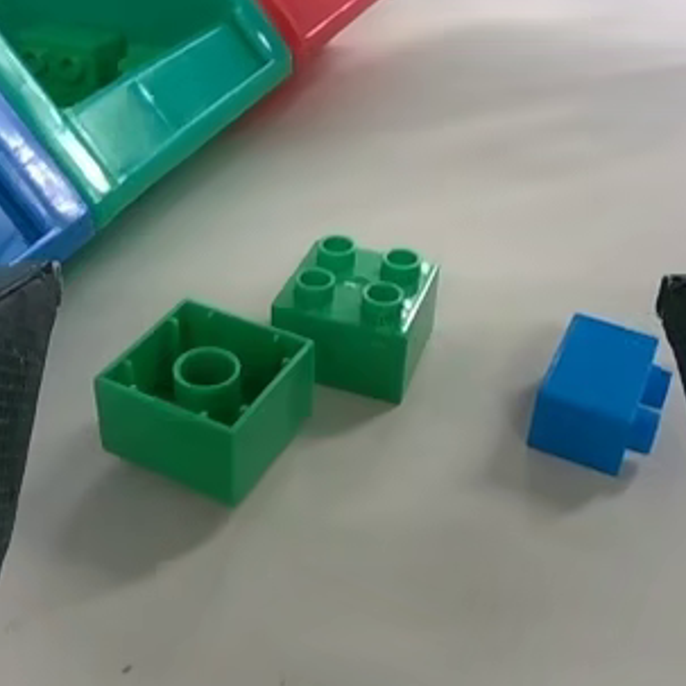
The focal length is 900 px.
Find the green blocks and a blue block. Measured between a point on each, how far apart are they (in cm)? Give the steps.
Green blocks: pixel (204, 397), depth ≈ 17.3 cm
Blue block: pixel (598, 392), depth ≈ 18.0 cm
Gap in the image plane ≈ 7.9 cm
Depth gap = 18.0 - 17.3 = 0.7 cm
Straight-line distance = √(gap in the image plane² + depth gap²) = √(7.9² + 0.7²) = 7.9 cm
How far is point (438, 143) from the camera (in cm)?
31.3
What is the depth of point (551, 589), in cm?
15.7
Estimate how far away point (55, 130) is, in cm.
21.2
